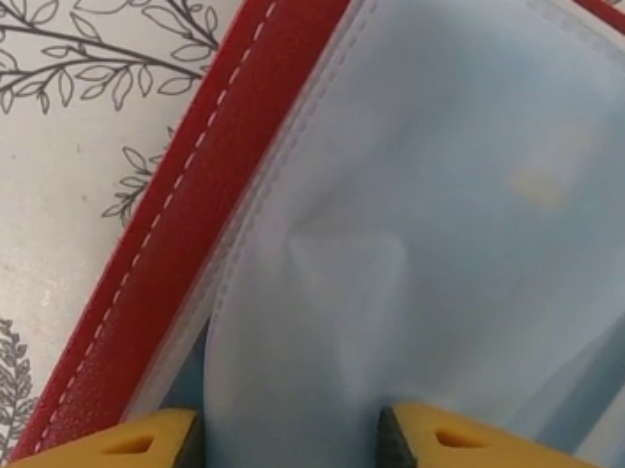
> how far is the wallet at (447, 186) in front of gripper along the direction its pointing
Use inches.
0.4 in
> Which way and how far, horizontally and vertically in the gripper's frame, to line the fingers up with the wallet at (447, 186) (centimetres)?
1.9 cm to the right; 3.4 cm up
